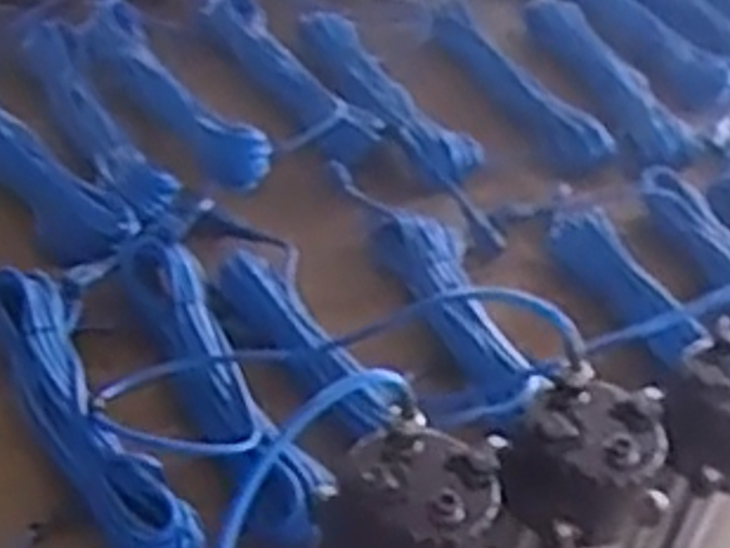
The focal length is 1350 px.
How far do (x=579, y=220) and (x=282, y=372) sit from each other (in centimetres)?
46.1

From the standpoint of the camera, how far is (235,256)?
1158 mm

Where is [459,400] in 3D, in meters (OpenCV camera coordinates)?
(0.071, 0.096, 1.022)

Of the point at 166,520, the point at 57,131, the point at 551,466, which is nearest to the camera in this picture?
the point at 551,466

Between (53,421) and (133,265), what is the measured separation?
0.757ft

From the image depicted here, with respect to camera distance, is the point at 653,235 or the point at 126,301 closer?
the point at 126,301

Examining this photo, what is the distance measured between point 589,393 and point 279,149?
0.67m

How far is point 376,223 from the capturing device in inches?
52.06

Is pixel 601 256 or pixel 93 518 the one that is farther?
pixel 601 256

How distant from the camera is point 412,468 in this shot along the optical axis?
774 mm

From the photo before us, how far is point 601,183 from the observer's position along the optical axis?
1499 millimetres

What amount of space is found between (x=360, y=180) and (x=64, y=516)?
0.56m

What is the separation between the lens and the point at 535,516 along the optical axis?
0.81 metres

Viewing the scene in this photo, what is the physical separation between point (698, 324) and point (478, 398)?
0.19m

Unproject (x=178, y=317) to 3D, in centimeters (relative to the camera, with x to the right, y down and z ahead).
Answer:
(-15.7, 3.7, 112.4)

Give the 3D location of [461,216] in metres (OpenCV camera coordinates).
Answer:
(0.096, -0.058, 1.371)

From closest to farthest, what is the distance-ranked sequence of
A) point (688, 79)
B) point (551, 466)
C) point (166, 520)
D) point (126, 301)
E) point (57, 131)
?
point (551, 466) → point (166, 520) → point (126, 301) → point (57, 131) → point (688, 79)

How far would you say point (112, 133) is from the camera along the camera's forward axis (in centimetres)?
137.0

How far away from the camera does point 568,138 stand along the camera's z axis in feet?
4.90

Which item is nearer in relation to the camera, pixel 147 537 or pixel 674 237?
pixel 147 537

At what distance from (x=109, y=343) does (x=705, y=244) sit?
2.185 ft

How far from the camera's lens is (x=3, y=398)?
1.00 m

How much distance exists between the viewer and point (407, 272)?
1.30 metres
